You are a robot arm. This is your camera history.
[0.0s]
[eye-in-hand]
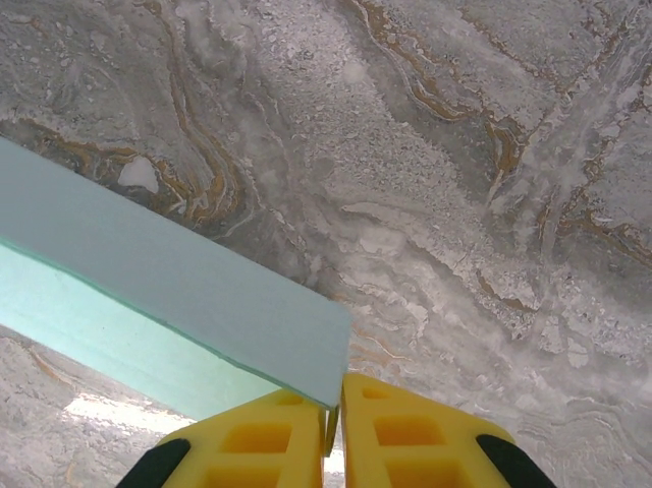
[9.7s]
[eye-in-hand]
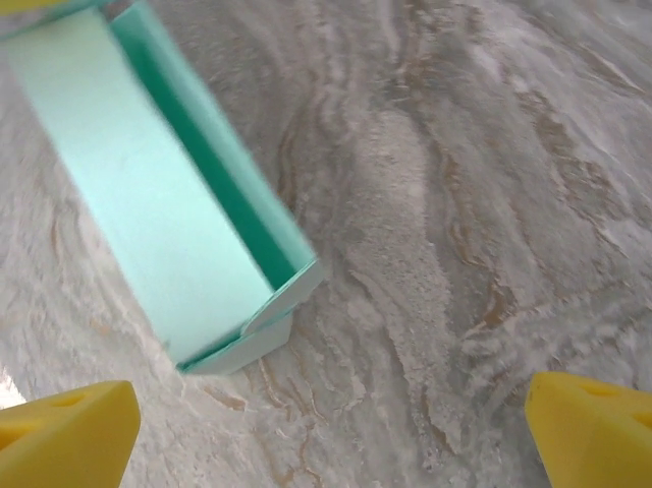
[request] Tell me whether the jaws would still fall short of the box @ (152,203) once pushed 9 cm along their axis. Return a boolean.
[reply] false
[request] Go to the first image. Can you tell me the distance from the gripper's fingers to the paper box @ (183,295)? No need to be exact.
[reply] 5 cm
